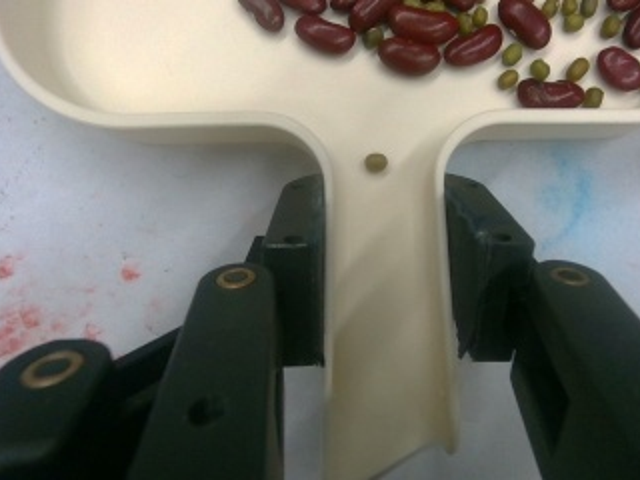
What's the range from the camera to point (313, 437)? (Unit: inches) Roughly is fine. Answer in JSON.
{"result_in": 4}

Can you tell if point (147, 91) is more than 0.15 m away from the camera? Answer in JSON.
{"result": false}

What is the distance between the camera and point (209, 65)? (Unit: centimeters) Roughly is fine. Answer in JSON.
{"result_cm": 11}

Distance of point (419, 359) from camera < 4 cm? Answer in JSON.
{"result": false}

